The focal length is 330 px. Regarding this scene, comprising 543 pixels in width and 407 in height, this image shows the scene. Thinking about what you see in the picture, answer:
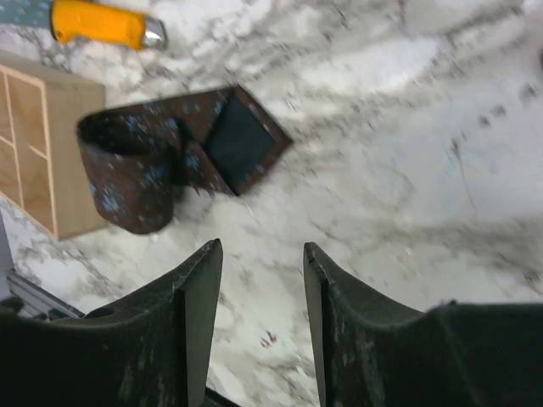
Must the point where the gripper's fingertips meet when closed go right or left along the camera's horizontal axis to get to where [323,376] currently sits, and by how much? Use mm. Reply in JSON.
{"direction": "right", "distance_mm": 19}

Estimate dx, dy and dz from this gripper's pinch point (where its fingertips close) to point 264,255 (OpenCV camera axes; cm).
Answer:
(-0.2, 1.9, 10.6)

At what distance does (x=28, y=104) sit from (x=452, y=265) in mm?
410

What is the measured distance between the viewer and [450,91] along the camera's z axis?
160 millimetres

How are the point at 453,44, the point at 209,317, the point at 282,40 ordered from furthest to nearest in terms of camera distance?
the point at 282,40 → the point at 453,44 → the point at 209,317

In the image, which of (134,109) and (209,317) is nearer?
(209,317)

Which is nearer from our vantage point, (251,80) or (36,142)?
(251,80)

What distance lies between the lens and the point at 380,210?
0.638ft

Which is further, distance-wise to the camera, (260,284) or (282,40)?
(260,284)

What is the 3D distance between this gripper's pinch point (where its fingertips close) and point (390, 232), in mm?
87

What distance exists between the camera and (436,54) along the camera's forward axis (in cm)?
16.0

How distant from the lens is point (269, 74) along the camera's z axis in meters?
0.215

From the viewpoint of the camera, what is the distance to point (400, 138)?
17.9 cm

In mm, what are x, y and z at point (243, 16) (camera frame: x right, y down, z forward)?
(-20, -124, 217)

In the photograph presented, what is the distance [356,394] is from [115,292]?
412mm

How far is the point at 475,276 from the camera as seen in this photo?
0.568ft

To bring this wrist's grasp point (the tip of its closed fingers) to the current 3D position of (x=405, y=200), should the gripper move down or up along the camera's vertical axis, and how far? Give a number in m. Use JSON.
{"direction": "up", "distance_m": 0.022}

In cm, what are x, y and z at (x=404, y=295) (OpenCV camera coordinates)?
(7.8, 5.4, 19.8)

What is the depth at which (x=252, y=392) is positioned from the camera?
302mm

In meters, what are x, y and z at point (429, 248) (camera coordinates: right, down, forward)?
(0.086, 0.024, 0.184)

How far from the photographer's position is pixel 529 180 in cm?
15.1

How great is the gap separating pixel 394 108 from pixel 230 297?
0.657 ft

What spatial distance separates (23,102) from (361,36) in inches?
13.48

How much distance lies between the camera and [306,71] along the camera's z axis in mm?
201

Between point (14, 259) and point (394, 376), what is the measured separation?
0.755 metres

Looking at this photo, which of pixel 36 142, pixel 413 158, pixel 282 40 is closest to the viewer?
pixel 413 158

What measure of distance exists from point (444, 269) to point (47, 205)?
422mm
